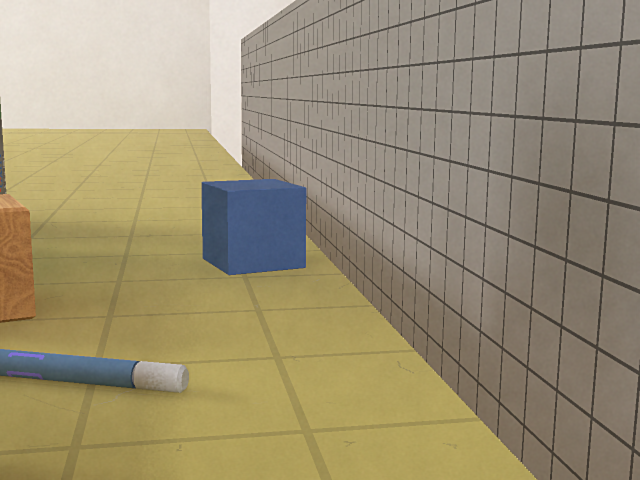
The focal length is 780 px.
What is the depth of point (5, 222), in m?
0.280
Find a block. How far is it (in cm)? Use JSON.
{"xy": [253, 225], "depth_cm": 36.4}
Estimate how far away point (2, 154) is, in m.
0.410
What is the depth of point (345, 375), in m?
0.237
